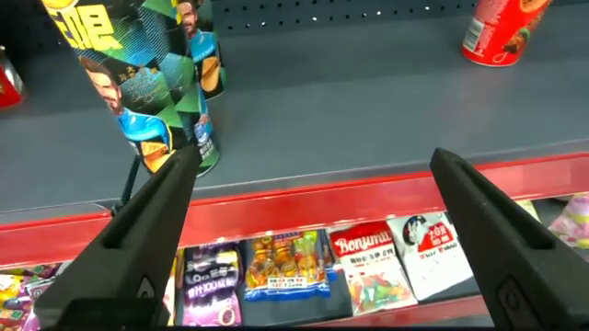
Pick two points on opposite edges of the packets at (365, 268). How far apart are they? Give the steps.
Real size ≈ 11.0 cm
Edges: (345, 275), (399, 258)
Size in the image = √((399 − 345)² + (275 − 258)²) = 57 px
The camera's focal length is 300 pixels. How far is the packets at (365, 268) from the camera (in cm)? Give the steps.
Distance from the camera = focal length × real size / size in the image = 300 × 11.0 / 57 = 57.9 cm
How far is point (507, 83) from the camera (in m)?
0.336
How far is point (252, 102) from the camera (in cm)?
32.9
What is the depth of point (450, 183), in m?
0.112
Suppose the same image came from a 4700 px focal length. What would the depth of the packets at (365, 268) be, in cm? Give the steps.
Distance from the camera = focal length × real size / size in the image = 4700 × 11.0 / 57 = 907.0 cm
